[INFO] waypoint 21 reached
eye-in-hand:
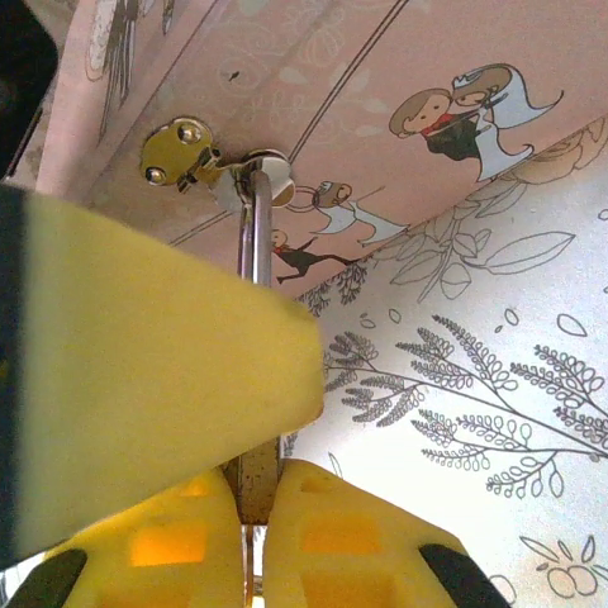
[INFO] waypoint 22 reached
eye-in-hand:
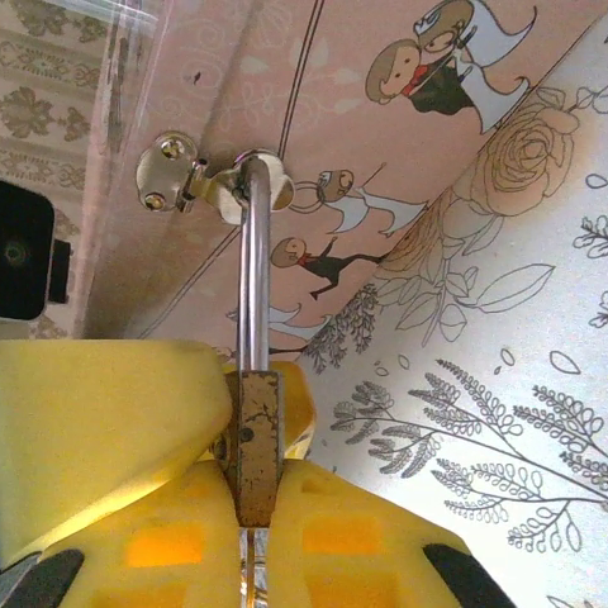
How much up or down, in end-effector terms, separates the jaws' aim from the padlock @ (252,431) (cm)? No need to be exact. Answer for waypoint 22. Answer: 2 up
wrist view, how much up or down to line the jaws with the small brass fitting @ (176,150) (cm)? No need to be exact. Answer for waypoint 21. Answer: 6 up
